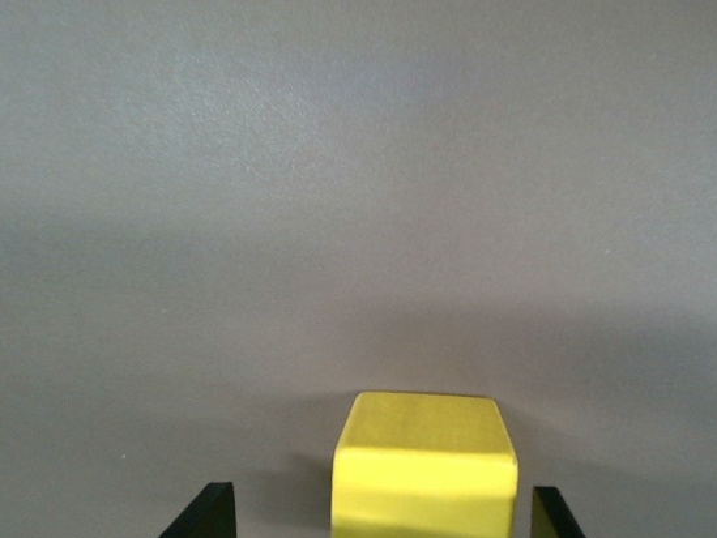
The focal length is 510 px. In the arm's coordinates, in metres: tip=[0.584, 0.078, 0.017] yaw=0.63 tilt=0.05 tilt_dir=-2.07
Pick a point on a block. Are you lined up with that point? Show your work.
Block: pixel (421, 524)
Going straight down, the gripper lands at: (387, 499)
Error right in the image: about 0.012 m
Error up in the image: about 0.008 m (measured in the arm's xy plane; from this camera angle, the point appears below the landing spot)
Image right, in the arm's axes = (cos(yaw), sin(yaw)) = (cos(0.63), sin(0.63)) = (0.808, 0.589)
Image up, in the arm's axes = (-sin(yaw), cos(yaw)) = (-0.589, 0.808)
Move = error right * image right + error up * image up = 0.012 * (0.808, 0.589) + 0.008 * (-0.589, 0.808) = (0.005, 0.014) m
Goal = tip + move = (0.584, 0.078) + (0.005, 0.014) = (0.589, 0.092) m
Length of the move = sqrt(0.005^2 + 0.014^2) = 0.015 m
Lined up (within 0.02 m)? 0.015 < 0.02, so yes
